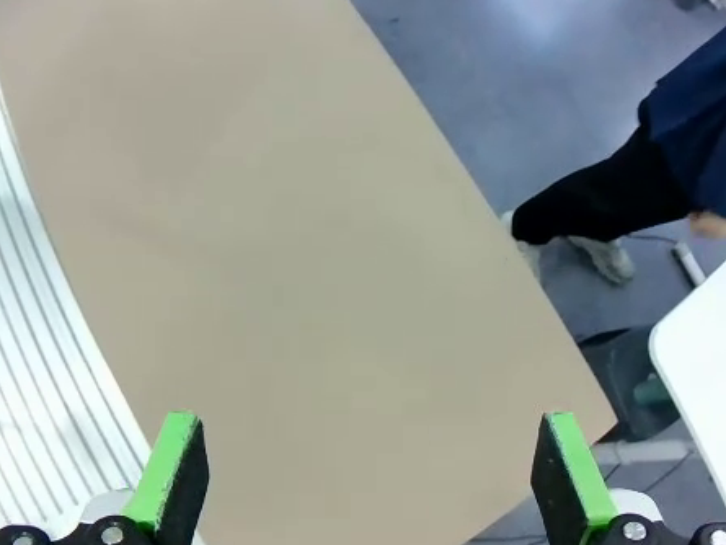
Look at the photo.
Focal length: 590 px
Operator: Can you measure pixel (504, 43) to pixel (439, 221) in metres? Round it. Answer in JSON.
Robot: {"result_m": 1.62}
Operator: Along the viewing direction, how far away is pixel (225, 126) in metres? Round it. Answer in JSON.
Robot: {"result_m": 0.84}
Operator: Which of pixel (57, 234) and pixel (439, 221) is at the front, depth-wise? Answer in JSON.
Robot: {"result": "pixel (57, 234)"}
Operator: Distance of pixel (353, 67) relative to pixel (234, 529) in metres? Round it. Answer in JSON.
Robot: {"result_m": 0.71}
